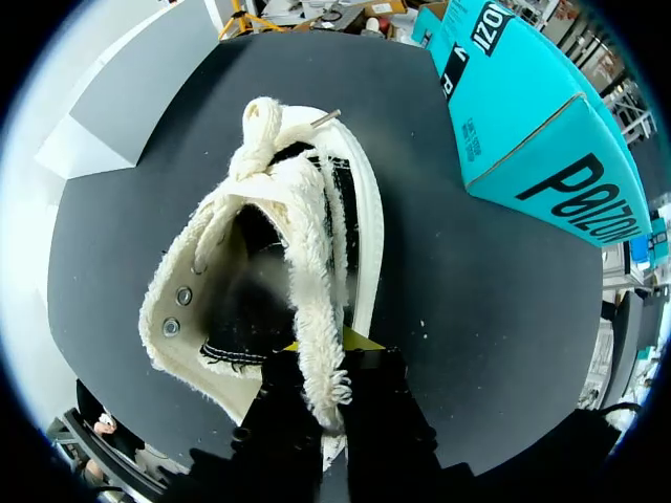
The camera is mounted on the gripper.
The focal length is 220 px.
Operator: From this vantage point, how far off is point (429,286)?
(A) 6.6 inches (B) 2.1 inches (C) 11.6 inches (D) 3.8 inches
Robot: (A) 6.6 inches
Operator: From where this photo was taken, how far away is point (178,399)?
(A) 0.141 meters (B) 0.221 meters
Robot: (A) 0.141 meters
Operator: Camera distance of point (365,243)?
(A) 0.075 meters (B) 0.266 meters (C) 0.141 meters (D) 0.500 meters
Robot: (C) 0.141 meters
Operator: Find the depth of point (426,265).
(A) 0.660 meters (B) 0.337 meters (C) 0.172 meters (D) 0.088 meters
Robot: (C) 0.172 meters
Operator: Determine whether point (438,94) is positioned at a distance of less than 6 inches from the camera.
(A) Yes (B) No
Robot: (B) No
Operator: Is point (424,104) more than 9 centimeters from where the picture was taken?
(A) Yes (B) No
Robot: (A) Yes
